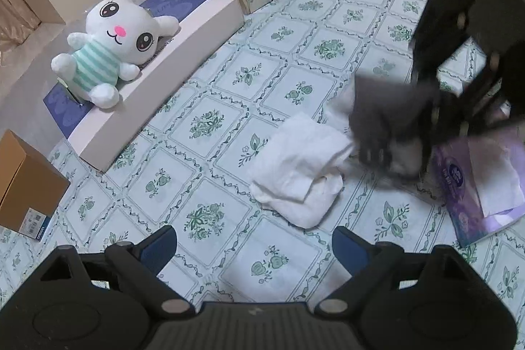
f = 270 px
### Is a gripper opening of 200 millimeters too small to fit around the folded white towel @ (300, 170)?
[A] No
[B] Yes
A

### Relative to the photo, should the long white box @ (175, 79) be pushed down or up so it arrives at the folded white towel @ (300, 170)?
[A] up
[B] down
B

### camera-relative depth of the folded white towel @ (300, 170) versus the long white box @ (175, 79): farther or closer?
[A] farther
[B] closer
B

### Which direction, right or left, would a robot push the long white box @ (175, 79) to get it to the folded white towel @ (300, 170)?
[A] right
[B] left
A

